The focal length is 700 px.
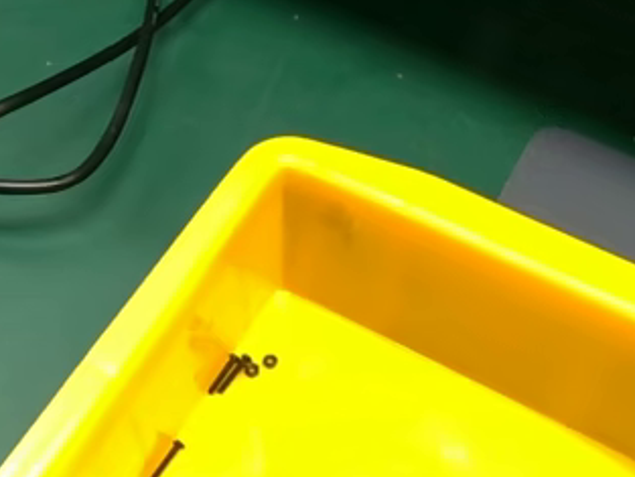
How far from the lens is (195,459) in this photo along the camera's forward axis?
160mm

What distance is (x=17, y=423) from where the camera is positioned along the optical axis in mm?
164

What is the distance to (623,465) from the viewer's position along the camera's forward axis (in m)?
0.165

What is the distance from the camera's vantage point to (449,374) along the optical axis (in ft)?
0.576

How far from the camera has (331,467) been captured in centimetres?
16.1

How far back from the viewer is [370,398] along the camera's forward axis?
0.171 meters

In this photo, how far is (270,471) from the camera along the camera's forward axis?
0.160 metres

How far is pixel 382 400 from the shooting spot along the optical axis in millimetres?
171
